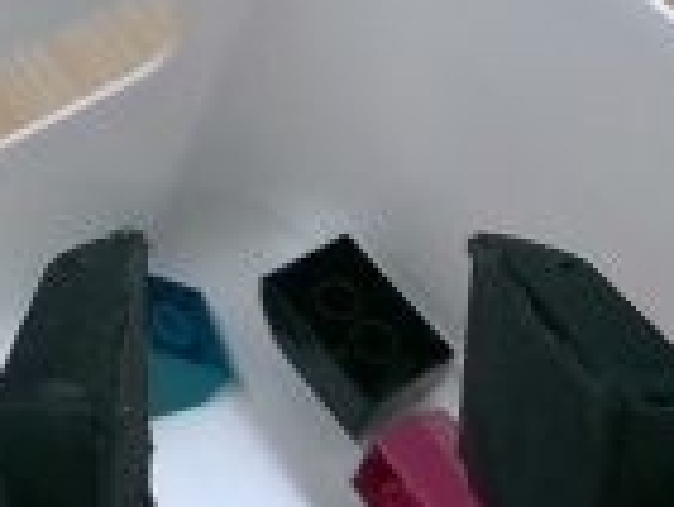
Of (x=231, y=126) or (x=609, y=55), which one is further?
(x=231, y=126)

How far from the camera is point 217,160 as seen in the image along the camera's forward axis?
28.8cm

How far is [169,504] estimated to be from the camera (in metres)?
0.28

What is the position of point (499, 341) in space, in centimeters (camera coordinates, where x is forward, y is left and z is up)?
(9.4, -1.4, -0.8)

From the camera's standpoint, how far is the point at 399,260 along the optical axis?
0.30 m

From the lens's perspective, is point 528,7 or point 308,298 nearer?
point 528,7

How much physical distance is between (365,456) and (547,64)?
0.12 meters

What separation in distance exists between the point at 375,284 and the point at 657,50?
0.380ft

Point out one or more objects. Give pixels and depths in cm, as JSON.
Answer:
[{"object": "black brick", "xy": [356, 327], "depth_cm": 28.5}]

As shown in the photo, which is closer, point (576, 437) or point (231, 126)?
point (576, 437)

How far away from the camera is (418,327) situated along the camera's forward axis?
286 mm

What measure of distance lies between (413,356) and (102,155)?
0.325ft

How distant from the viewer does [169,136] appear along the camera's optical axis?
0.27 meters

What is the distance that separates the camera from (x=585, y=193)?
0.23m

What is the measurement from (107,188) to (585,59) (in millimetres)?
126

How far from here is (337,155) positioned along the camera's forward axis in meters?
0.29

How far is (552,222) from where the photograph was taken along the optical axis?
0.24 metres

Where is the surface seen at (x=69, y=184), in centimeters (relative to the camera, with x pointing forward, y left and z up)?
(25.8, 6.8, 1.8)
